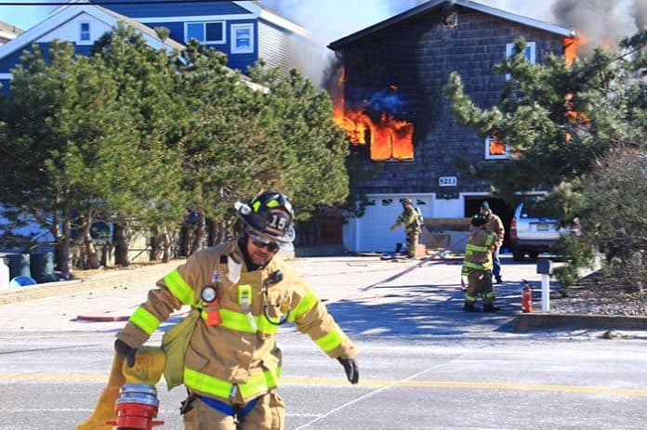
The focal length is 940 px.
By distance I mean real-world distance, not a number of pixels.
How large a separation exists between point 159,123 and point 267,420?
50.2 feet

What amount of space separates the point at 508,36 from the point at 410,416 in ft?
86.0

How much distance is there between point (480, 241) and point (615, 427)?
757cm

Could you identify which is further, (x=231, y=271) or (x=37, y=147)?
(x=37, y=147)

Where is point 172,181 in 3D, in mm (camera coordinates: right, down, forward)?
(-3082, -683, 19141)

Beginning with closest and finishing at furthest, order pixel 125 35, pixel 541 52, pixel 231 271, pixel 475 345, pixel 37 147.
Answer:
pixel 231 271 → pixel 475 345 → pixel 37 147 → pixel 125 35 → pixel 541 52

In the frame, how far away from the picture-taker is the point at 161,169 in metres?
18.8

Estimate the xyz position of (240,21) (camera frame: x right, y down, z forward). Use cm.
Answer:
(-321, -745, 3616)

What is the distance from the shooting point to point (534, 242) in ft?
80.0

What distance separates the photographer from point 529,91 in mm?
16734

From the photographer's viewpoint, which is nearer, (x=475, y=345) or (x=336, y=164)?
(x=475, y=345)

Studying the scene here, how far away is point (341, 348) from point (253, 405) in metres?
0.58

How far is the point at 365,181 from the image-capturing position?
33.0 meters

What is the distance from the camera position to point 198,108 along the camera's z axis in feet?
69.7

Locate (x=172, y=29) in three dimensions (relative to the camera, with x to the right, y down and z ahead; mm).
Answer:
(-5943, -7315, 36906)

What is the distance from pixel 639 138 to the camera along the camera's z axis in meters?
14.6

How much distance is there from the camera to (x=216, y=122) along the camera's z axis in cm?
2116

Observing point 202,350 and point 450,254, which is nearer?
point 202,350

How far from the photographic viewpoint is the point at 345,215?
108 ft

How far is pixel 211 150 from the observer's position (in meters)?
20.9

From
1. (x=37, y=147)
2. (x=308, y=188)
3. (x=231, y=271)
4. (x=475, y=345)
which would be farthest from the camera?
(x=308, y=188)

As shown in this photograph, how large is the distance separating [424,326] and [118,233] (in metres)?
10.1

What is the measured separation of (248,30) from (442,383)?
28.9 meters
